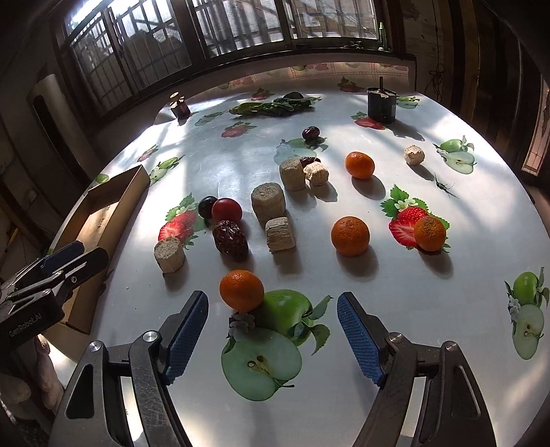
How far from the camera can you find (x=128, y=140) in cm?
139.2

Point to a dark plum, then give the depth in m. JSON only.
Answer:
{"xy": [207, 207], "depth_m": 0.227}

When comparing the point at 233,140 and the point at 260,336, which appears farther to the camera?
the point at 233,140

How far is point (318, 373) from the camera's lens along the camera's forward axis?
0.121 meters

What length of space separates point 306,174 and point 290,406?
223 mm

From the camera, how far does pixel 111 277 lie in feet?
0.705

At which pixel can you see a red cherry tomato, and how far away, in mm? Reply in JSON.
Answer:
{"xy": [227, 211], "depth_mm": 205}

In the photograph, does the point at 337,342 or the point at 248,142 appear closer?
the point at 337,342

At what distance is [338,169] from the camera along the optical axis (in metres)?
0.246

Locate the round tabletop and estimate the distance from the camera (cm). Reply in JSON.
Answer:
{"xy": [396, 310], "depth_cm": 13.4}

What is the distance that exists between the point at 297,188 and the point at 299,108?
0.271 meters

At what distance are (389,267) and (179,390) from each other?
0.661 ft

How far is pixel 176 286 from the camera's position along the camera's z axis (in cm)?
18.8

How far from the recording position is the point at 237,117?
445 mm

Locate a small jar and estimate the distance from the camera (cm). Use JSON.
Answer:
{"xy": [179, 106], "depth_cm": 57.1}

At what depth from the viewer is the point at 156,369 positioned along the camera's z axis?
0.055m

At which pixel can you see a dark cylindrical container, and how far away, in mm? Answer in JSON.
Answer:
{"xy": [381, 104], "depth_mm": 288}

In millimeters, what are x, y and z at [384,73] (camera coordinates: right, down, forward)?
(331, -481, 412)

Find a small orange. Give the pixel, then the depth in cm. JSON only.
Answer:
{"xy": [241, 290], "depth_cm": 14.3}

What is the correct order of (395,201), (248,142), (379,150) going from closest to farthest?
(395,201)
(379,150)
(248,142)

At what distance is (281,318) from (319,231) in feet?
0.286

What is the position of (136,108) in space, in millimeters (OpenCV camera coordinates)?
(-1060, -1010, 1167)

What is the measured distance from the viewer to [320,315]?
14.7cm
